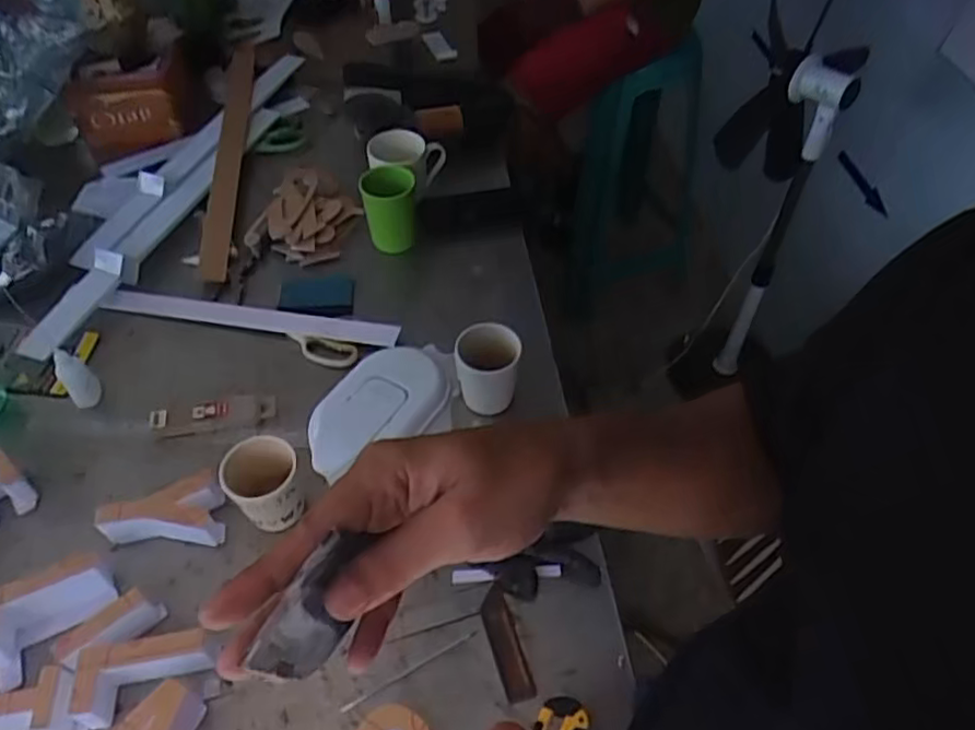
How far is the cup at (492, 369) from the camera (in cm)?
82.1
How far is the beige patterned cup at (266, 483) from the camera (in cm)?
73.7
